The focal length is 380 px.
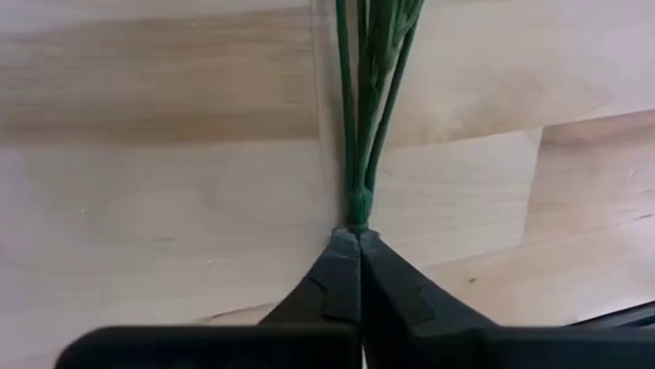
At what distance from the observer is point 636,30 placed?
104 mm

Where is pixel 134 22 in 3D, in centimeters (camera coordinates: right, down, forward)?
(-3.9, -3.3, 7.6)

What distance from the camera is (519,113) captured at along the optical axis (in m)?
0.107

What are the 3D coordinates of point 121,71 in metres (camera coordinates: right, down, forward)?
(-0.044, -0.024, 0.079)

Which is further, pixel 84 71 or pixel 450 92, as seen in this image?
pixel 450 92

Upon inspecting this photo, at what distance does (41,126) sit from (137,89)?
22mm

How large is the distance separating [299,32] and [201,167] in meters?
0.039

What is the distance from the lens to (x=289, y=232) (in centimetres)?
10.6

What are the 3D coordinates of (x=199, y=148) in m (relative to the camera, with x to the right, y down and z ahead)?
(-0.031, -0.009, 0.090)

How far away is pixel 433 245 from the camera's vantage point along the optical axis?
0.121 m

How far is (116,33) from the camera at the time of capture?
0.249ft

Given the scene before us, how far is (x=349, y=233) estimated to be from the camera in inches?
4.12

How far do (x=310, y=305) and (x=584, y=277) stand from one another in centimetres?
13.3

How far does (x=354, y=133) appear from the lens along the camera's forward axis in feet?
0.319

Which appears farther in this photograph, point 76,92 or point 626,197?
point 626,197

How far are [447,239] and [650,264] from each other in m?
0.101

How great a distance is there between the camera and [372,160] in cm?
10.1

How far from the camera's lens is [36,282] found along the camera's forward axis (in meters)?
0.095

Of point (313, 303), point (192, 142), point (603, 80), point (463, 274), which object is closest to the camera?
point (313, 303)

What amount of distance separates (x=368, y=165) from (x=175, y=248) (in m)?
0.056

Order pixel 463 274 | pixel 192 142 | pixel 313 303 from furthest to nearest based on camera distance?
pixel 463 274
pixel 192 142
pixel 313 303

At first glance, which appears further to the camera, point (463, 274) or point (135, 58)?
point (463, 274)

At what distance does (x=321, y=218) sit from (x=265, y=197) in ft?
0.057
